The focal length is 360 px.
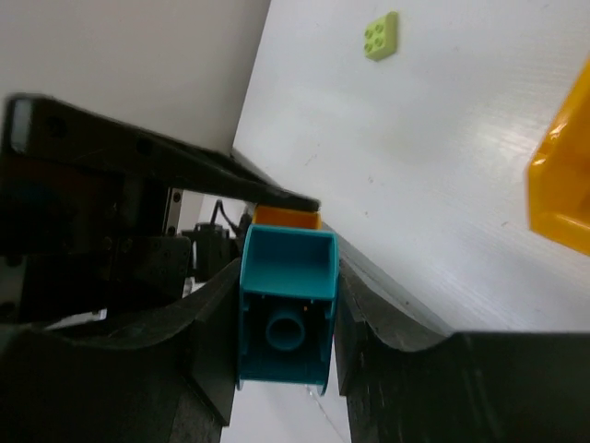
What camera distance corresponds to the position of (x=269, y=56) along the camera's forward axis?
2.120 ft

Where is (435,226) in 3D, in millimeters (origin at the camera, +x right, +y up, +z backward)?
(132, -8, -360)

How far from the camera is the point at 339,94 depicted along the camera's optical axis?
487 mm

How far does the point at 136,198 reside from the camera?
7.63 inches

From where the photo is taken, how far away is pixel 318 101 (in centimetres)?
52.3

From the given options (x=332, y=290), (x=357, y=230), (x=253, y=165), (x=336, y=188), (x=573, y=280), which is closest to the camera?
(x=332, y=290)

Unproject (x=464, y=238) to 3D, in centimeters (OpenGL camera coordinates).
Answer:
(15.0, -1.8, -33.6)

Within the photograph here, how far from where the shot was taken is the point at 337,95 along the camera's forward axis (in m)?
0.491

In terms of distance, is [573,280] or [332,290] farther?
[573,280]

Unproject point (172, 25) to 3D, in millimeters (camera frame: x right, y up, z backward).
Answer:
(-236, 350, -648)

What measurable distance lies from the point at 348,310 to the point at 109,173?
12.9cm

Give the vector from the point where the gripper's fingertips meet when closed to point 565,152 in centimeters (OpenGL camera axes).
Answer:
(16.7, 6.0, -7.0)

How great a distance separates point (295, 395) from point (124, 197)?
1.493 feet

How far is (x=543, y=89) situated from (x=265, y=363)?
0.994 ft

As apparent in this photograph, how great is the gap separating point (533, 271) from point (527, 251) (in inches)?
0.65

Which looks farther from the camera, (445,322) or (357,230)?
(357,230)

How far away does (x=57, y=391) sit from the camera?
0.039m

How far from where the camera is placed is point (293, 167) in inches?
22.30

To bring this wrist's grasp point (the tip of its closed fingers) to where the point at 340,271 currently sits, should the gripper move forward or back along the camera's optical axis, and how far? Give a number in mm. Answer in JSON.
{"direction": "back", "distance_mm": 26}

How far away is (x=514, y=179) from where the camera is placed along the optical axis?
30.1 cm

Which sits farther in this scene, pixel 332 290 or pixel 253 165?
pixel 253 165

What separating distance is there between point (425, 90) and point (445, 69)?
0.028 meters

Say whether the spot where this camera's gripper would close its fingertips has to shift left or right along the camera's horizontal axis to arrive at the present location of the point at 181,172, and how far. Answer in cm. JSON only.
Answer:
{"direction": "left", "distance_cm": 4.6}

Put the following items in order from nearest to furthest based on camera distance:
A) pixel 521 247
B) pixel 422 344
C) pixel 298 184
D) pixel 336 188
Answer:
pixel 422 344 → pixel 521 247 → pixel 336 188 → pixel 298 184

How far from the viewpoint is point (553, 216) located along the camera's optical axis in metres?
0.239

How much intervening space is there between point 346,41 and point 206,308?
18.79 inches

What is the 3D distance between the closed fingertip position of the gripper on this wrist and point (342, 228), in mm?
327
